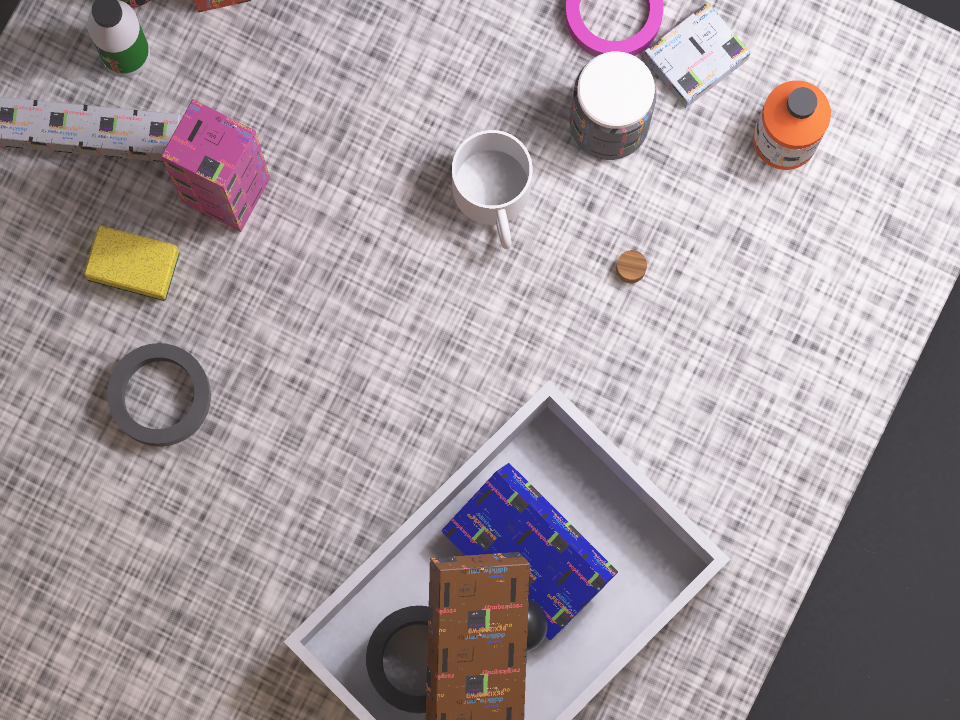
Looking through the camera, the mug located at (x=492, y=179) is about 2.8 meters away.
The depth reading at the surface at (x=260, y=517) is 2.8 meters.
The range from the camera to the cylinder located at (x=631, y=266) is 2.8 meters.
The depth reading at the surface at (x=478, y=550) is 2.7 meters.
